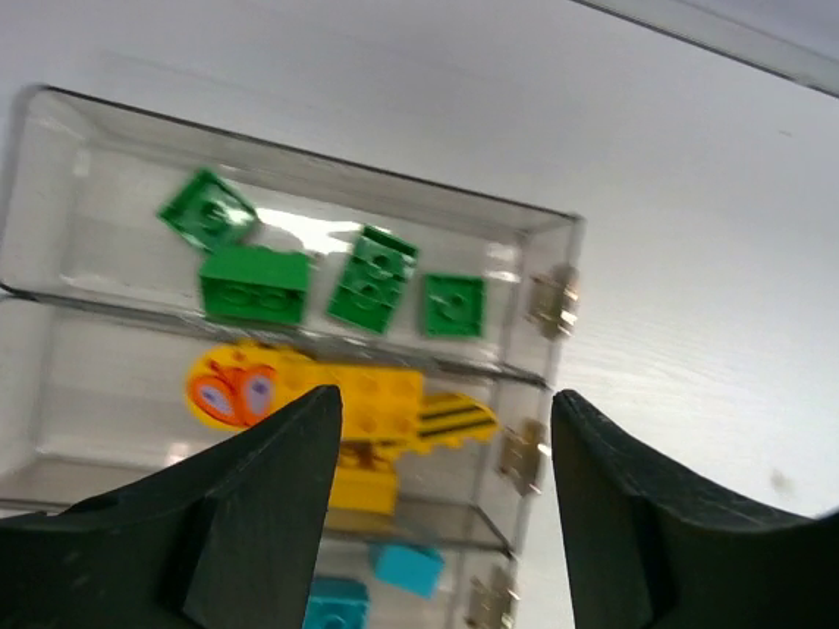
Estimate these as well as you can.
the green brick seen at (455, 299) less than 30 cm from the end effector fingertips
Reply YES or NO.
=> YES
Tell me how much farther the gripper must advance to line up with the green lego seen at (210, 214). In centimeters, please.
=> 12.4
How far does the green lego seen at (210, 214) sit to either side of the jaws in centimeters?
=> left: 11.0
